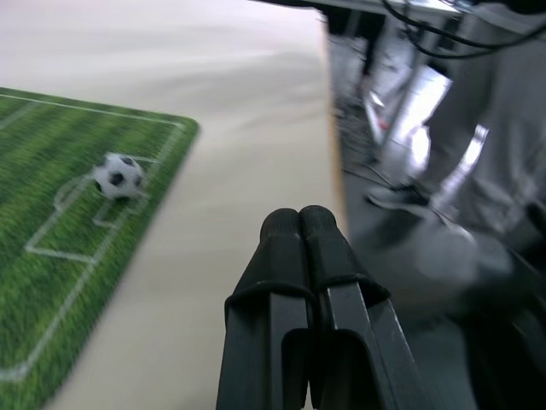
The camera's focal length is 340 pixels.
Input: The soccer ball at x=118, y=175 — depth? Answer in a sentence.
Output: The photo places the soccer ball at x=118, y=175 at a depth of 0.180 meters.
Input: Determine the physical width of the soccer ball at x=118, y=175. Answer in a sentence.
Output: To grasp the soccer ball at x=118, y=175, the gripper must open about 0.025 meters.
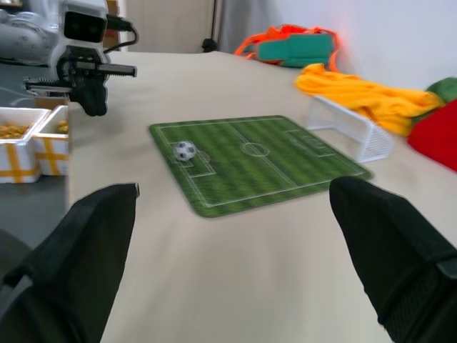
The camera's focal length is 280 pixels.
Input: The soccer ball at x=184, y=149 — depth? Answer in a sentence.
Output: The photo places the soccer ball at x=184, y=149 at a depth of 0.324 meters.
